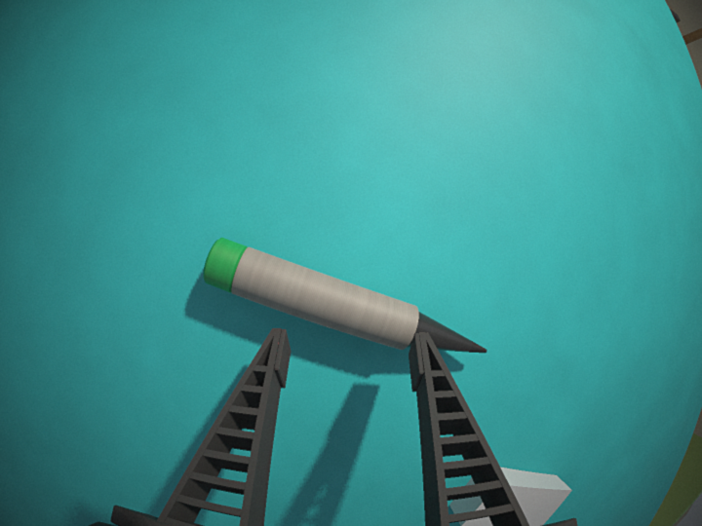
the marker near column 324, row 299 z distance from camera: 11 cm
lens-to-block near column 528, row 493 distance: 13 cm
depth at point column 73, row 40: 10 cm
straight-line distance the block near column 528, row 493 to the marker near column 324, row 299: 17 cm
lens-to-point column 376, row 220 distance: 13 cm
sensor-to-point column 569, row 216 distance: 14 cm
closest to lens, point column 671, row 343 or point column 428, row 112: point column 428, row 112
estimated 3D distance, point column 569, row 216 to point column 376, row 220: 10 cm
